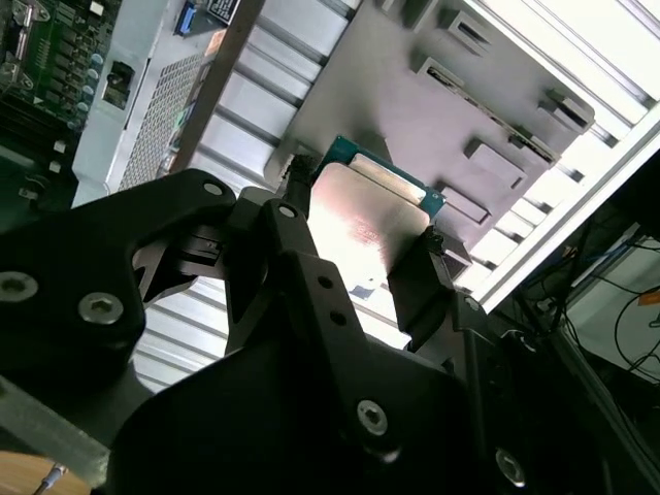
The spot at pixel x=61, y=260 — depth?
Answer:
6.7 centimetres
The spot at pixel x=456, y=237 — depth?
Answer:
41.0 centimetres
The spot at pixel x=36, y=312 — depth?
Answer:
5.8 centimetres
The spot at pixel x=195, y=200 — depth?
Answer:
9.8 centimetres
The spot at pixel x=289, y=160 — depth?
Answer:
35.7 centimetres
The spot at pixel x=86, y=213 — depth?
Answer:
7.9 centimetres
